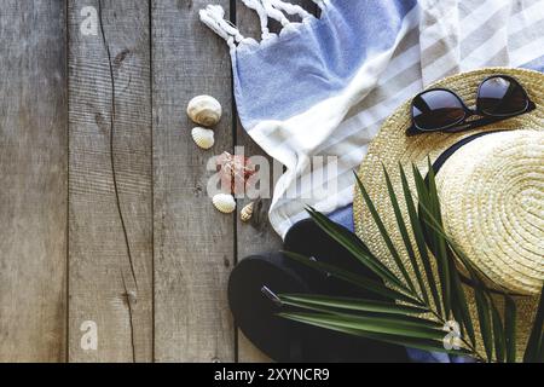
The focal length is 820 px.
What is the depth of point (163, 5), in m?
1.07
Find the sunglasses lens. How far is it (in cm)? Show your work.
Position in the image: (501, 97)
Opposite edges: (478, 94), (527, 100)
Apparent size = √((527 − 478)² + (100 − 94)²) = 49 px
True size ≈ 5.8 cm
Depth = focal length × true size / apparent size = 820 × 5.8 / 49 = 97.1 cm
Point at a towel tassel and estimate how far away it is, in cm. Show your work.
Position in the image: (220, 24)
Opposite edges: (204, 9), (238, 42)
Apparent size = √((238 − 204)² + (42 − 9)²) = 47 px
True size ≈ 6.2 cm
Depth = focal length × true size / apparent size = 820 × 6.2 / 47 = 108.2 cm
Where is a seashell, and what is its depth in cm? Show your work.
Position in the image: (204, 110)
Opposite edges: (187, 105), (220, 115)
Apparent size = √((220 − 187)² + (115 − 105)²) = 34 px
True size ≈ 4.3 cm
Depth = focal length × true size / apparent size = 820 × 4.3 / 34 = 103.7 cm
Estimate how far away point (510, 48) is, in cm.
104.7
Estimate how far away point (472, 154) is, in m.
0.89
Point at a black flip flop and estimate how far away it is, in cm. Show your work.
Position in the image: (283, 331)
Opposite edges: (230, 277), (400, 360)
Apparent size = √((400 − 230)² + (360 − 277)²) = 189 px
True size ≈ 23.8 cm
Depth = focal length × true size / apparent size = 820 × 23.8 / 189 = 103.3 cm
